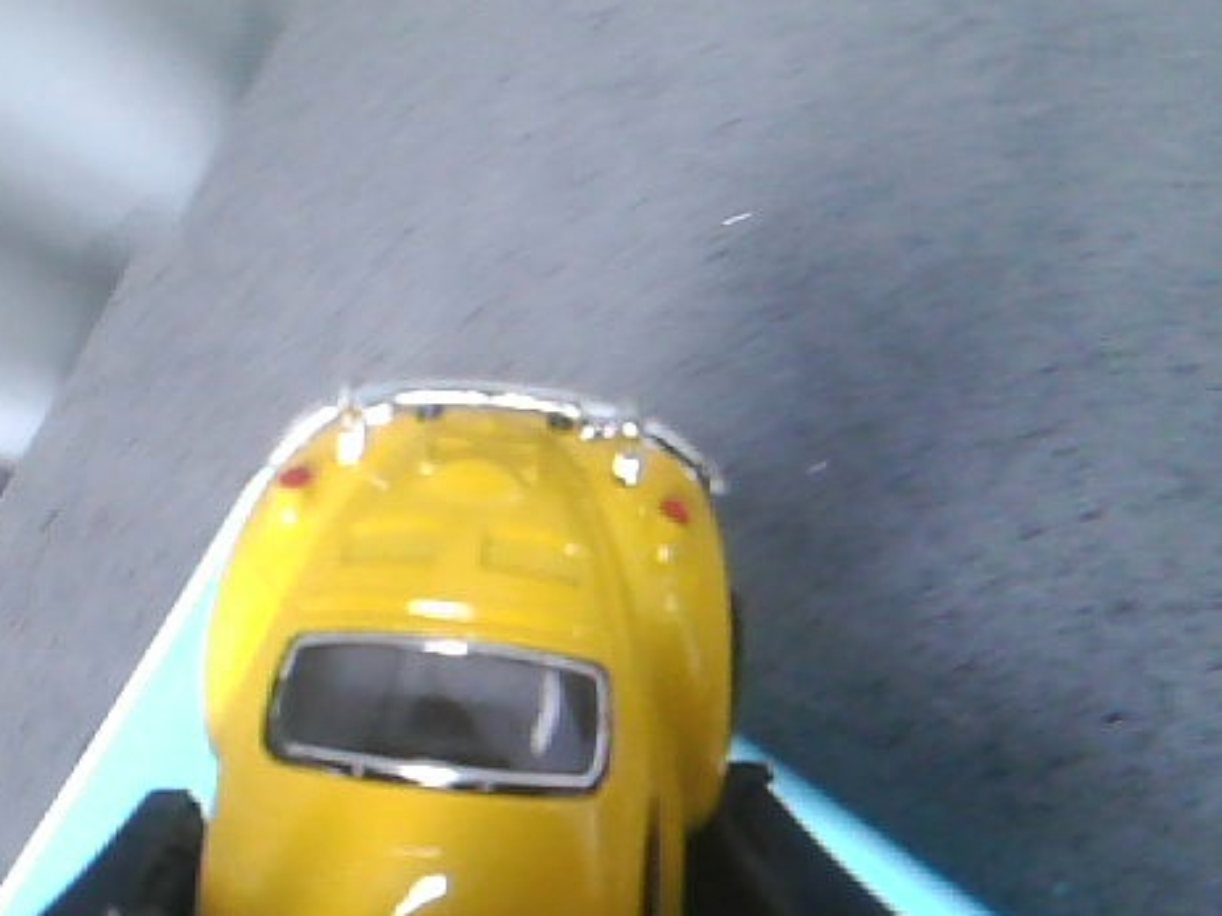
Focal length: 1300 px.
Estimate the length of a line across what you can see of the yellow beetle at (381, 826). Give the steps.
True size ≈ 3.8 cm
Endpoints: (209, 818), (688, 843)
Size in the image = √((688 − 209)² + (843 − 818)²) = 480 px
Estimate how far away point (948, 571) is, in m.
0.324
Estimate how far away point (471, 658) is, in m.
0.097
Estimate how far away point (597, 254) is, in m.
0.383
